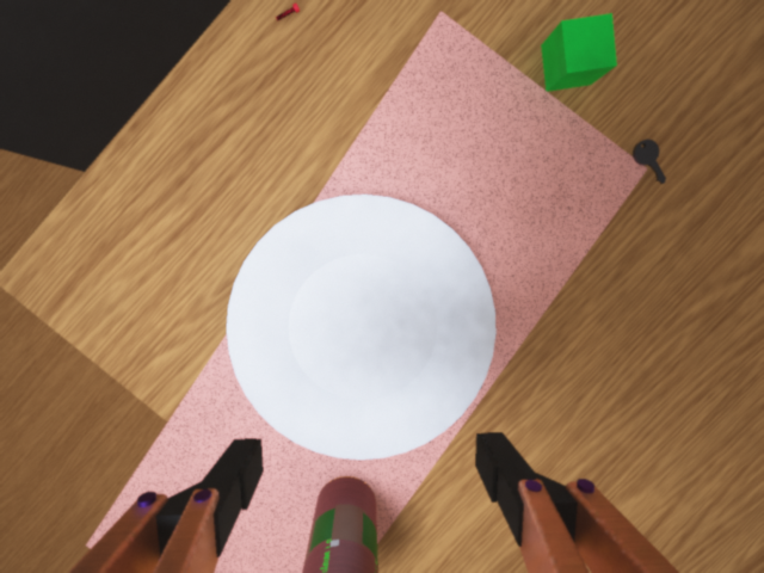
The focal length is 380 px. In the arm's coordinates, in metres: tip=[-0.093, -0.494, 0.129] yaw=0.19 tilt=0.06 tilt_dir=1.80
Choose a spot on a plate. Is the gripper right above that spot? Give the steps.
Plate: pixel (361, 327)
Where the gripper would land: (369, 337)
Gap right in the picture ≈ -0.007 m
Gap up in the picture ≈ 0.008 m
Picture right, in the arm's axes = (cos(yaw), sin(yaw)) = (cos(0.19), sin(0.19)) = (0.982, 0.189)
Picture up, in the arm's axes = (-sin(yaw), cos(yaw)) = (-0.189, 0.982)
Move = gap right × picture right + gap up × picture up = -0.007 × (0.982, 0.189) + 0.008 × (-0.189, 0.982) = (-0.008, 0.007) m
Goal = tip + move = (-0.093, -0.494) + (-0.008, 0.007) = (-0.101, -0.487) m
Distance to move = √((-0.008)² + 0.007²) = 0.011 m
Lined up (within 0.02 m)? 0.011 < 0.02, so yes
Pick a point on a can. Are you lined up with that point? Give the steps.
Can: pixel (344, 529)
Where the gripper would land: (369, 337)
Gap right in the picture ≈ -0.018 m
Gap up in the picture ≈ -0.125 m
Picture right, in the arm's axes = (cos(yaw), sin(yaw)) = (cos(0.19), sin(0.19)) = (0.982, 0.189)
Picture up, in the arm's axes = (-sin(yaw), cos(yaw)) = (-0.189, 0.982)
Move = gap right × picture right + gap up × picture up = -0.018 × (0.982, 0.189) + (-0.125) × (-0.189, 0.982) = (0.006, -0.126) m
Goal = tip + move = (-0.093, -0.494) + (0.006, -0.126) = (-0.087, -0.620) m
Distance to move = √(0.006² + (-0.126)²) = 0.126 m
Lined up (within 0.02 m)? 0.126 ≥ 0.02, so no
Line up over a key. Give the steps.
Key: pixel (648, 158)
Where the gripper would land: (369, 337)
Gap right in the picture ≈ 0.237 m
Gap up in the picture ≈ 0.151 m
Picture right, in the arm's axes = (cos(yaw), sin(yaw)) = (cos(0.19), sin(0.19)) = (0.982, 0.189)
Picture up, in the arm's axes = (-sin(yaw), cos(yaw)) = (-0.189, 0.982)
Move = gap right × picture right + gap up × picture up = 0.237 × (0.982, 0.189) + 0.151 × (-0.189, 0.982) = (0.204, 0.193) m
Goal = tip + move = (-0.093, -0.494) + (0.204, 0.193) = (0.111, -0.301) m
Distance to move = √(0.204² + 0.193²) = 0.281 m
Lined up before moving (within 0.02 m)? 0.281 ≥ 0.02, so no
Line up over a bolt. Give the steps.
Bolt: pixel (288, 12)
Where the gripper would land: (369, 337)
Gap right in the picture ≈ -0.062 m
Gap up in the picture ≈ 0.261 m
Picture right, in the arm's axes = (cos(yaw), sin(yaw)) = (cos(0.19), sin(0.19)) = (0.982, 0.189)
Picture up, in the arm's axes = (-sin(yaw), cos(yaw)) = (-0.189, 0.982)
Move = gap right × picture right + gap up × picture up = -0.062 × (0.982, 0.189) + 0.261 × (-0.189, 0.982) = (-0.110, 0.245) m
Goal = tip + move = (-0.093, -0.494) + (-0.110, 0.245) = (-0.203, -0.249) m
Distance to move = √((-0.110)² + 0.245²) = 0.269 m
Lined up before moving (within 0.02 m)? 0.269 ≥ 0.02, so no
